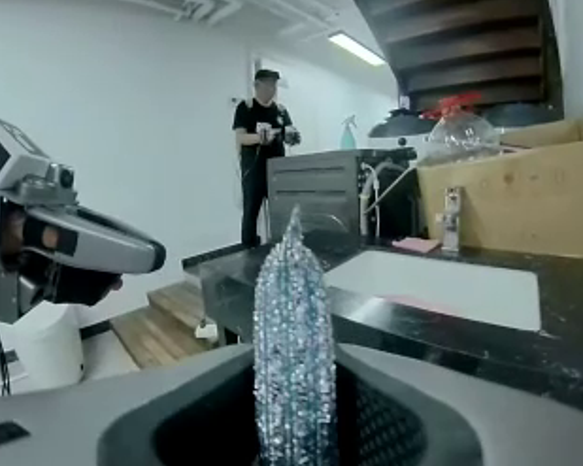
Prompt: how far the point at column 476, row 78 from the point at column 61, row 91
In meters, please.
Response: roughly 3.20m

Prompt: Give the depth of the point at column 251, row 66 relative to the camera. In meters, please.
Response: roughly 2.65m

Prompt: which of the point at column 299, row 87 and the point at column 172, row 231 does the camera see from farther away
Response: the point at column 299, row 87

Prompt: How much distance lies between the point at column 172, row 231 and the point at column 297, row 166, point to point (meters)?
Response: roughly 1.52m

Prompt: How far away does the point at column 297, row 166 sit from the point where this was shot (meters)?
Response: roughly 1.25m

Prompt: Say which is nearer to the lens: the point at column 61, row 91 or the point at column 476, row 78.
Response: the point at column 61, row 91

